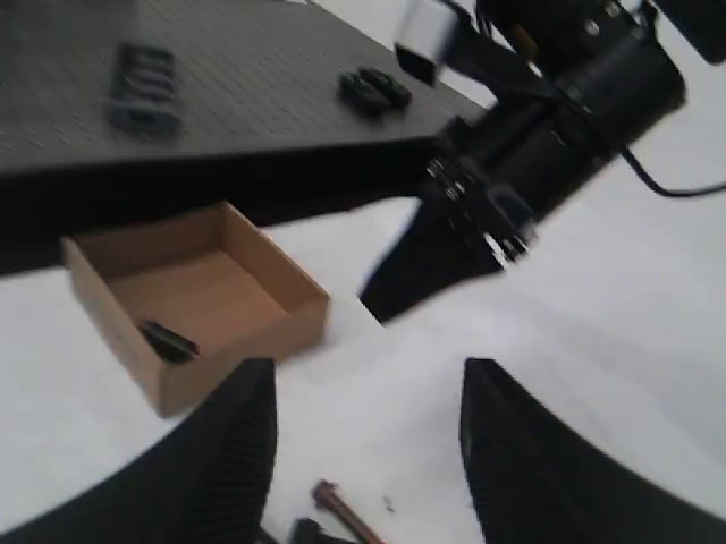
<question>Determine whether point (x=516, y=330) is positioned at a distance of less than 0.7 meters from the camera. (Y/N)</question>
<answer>Y</answer>
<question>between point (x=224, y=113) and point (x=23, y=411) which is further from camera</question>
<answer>Point (x=224, y=113)</answer>
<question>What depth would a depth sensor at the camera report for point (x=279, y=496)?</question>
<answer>0.359 meters</answer>
